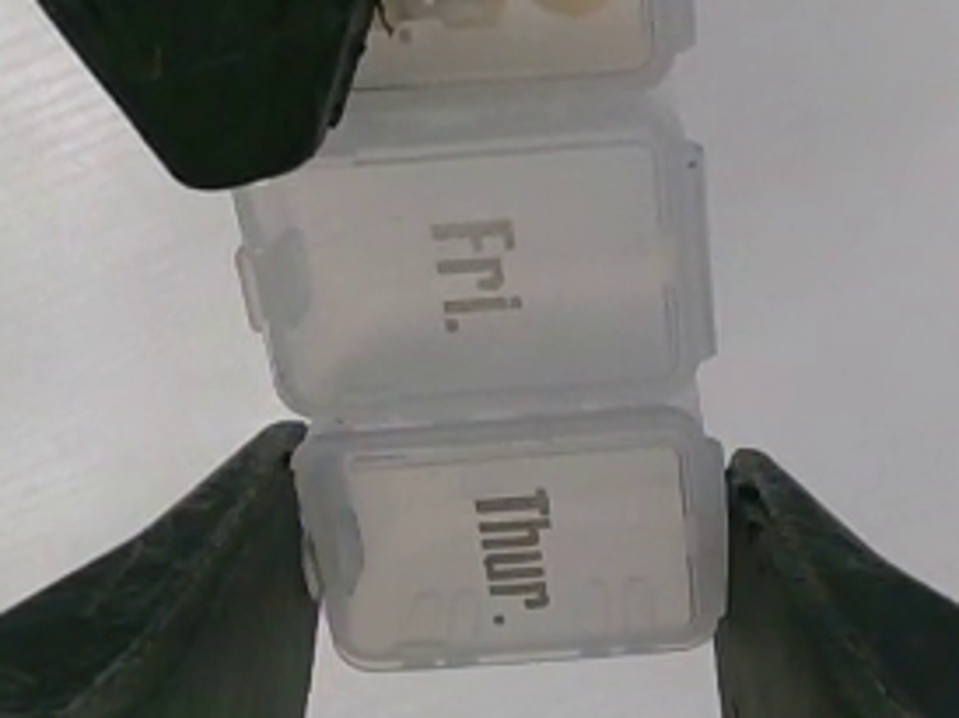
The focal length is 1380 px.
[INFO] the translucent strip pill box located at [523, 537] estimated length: 1.5 in.
